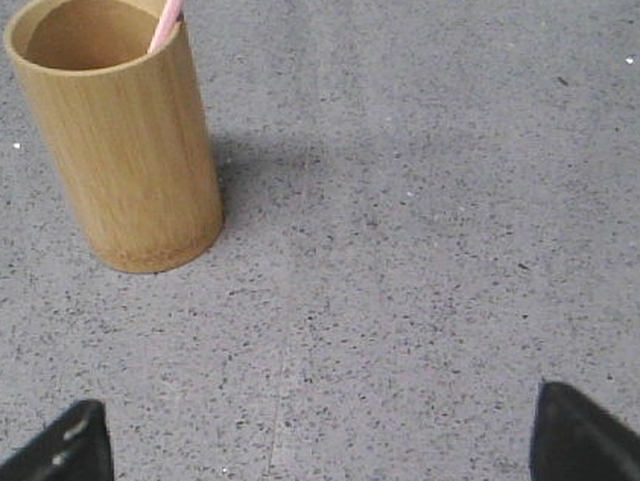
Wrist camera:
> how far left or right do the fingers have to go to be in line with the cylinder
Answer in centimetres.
left by 8.9 centimetres
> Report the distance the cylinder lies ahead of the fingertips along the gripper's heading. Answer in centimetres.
around 22.9 centimetres
